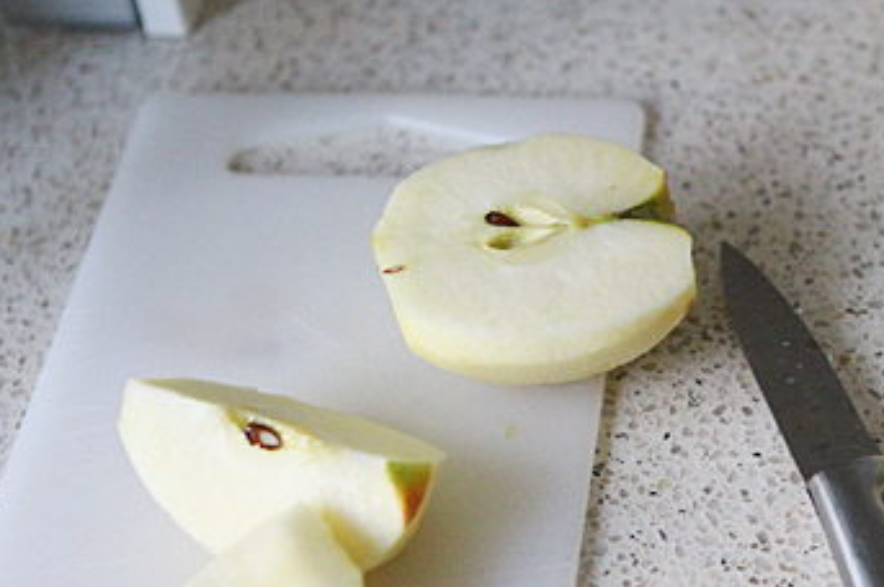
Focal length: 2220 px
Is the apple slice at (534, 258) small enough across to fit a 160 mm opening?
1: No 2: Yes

2

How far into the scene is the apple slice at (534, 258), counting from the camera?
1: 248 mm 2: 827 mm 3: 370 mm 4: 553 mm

4

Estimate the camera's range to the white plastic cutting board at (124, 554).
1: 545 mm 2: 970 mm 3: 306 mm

1

